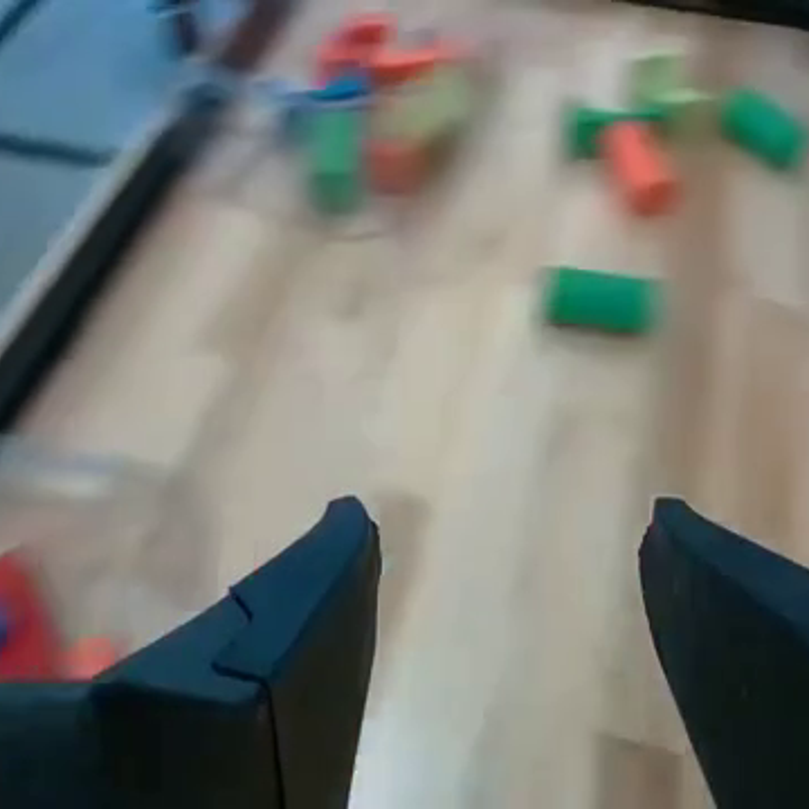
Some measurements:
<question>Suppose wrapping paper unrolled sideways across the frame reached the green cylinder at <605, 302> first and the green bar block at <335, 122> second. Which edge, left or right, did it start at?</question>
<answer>right</answer>
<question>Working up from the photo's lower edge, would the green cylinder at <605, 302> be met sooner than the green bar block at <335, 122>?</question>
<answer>yes</answer>
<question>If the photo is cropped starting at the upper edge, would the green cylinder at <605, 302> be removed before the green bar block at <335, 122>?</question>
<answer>no</answer>
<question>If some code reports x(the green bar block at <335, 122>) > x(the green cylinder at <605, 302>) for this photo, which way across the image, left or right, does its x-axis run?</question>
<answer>left</answer>
